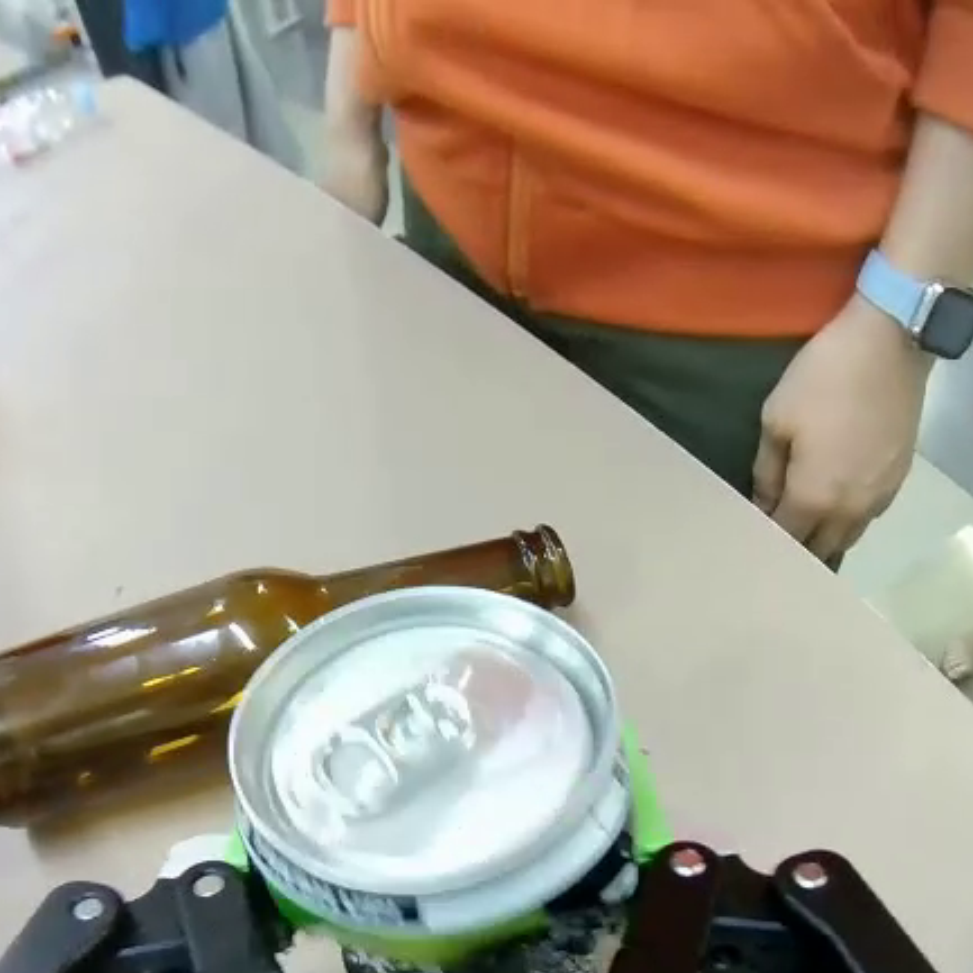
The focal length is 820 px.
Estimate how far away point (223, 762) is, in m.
0.246
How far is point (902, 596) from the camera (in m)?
1.156
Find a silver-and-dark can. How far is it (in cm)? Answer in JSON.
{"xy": [425, 751], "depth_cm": 10.7}
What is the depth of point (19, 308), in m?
0.452
